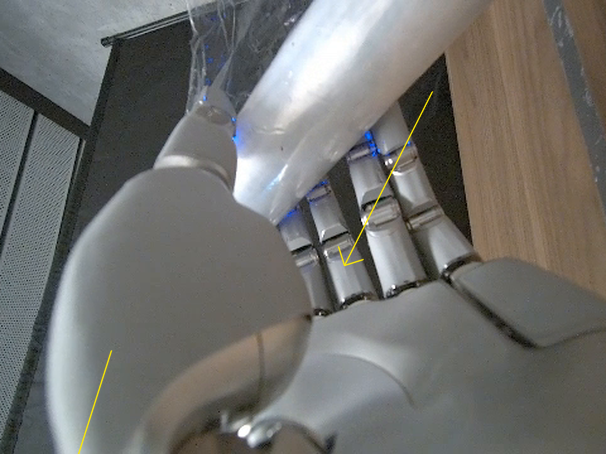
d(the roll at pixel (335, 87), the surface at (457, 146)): 494 millimetres
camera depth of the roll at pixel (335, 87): 95 millimetres
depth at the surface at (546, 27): 253 millimetres
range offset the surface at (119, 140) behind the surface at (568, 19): 504 millimetres
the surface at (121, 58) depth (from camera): 844 millimetres
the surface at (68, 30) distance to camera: 1020 millimetres
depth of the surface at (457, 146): 498 millimetres
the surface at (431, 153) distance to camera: 508 millimetres
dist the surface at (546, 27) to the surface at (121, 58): 988 millimetres
